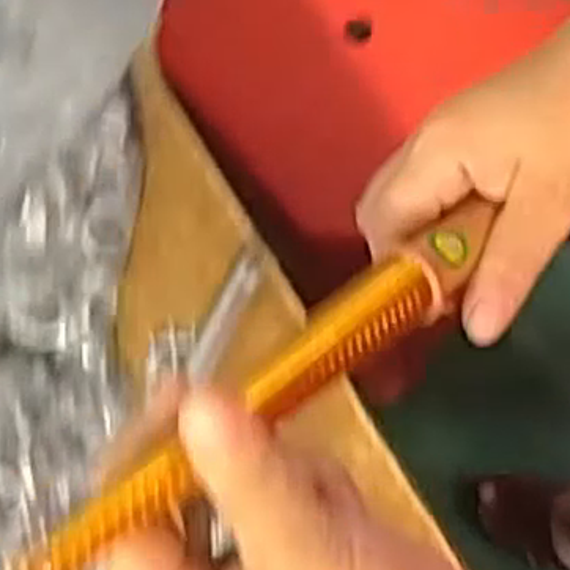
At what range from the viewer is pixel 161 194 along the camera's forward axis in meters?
0.584

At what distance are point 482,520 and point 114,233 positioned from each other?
0.784 metres

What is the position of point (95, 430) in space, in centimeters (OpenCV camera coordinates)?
(-9.0, 6.9, 54.2)

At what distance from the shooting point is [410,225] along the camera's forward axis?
37.9 centimetres

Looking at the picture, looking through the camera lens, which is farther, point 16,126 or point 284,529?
point 16,126

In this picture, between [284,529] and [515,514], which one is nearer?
[284,529]

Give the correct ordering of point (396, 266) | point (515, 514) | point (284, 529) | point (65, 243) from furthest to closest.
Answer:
point (515, 514), point (65, 243), point (396, 266), point (284, 529)

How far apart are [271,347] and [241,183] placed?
29.4 cm

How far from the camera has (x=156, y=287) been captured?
0.581m

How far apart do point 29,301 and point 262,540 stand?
0.286 m

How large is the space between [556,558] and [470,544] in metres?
0.096

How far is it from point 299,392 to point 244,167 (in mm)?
517

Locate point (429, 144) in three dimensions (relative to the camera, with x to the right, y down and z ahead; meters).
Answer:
(0.050, -0.049, 0.377)

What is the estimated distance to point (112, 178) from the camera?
22.33 inches

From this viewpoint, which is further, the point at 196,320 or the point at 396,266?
the point at 196,320

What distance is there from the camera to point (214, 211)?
57.5 cm

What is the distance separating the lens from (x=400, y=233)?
0.379 meters

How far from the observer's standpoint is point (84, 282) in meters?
0.546

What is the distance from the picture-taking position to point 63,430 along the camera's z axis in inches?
21.08

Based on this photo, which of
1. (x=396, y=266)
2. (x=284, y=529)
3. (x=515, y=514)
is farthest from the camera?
(x=515, y=514)

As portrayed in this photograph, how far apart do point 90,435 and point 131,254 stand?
0.322 ft

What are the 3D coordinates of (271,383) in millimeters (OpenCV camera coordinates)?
(-4, 28, 321)

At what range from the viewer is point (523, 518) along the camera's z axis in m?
1.217
